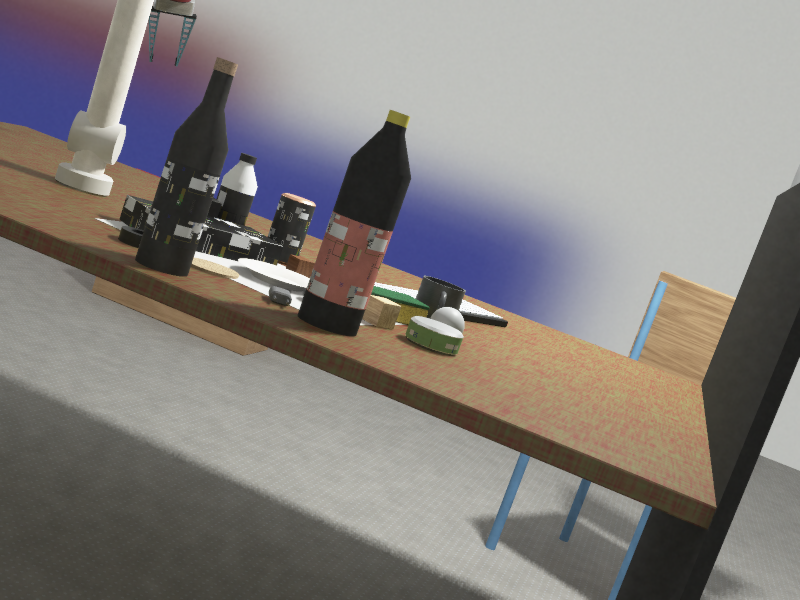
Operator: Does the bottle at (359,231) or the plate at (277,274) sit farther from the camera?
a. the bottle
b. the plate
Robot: b. the plate
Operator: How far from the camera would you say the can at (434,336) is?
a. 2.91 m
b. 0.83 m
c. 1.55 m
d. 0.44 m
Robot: c. 1.55 m
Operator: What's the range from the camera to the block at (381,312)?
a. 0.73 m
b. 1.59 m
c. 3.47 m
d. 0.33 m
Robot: b. 1.59 m
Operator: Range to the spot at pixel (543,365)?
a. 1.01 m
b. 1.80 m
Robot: b. 1.80 m
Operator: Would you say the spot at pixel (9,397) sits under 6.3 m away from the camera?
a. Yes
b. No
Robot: a. Yes
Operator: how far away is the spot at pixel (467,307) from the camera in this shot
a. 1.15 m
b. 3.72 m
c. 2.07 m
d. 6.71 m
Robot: c. 2.07 m
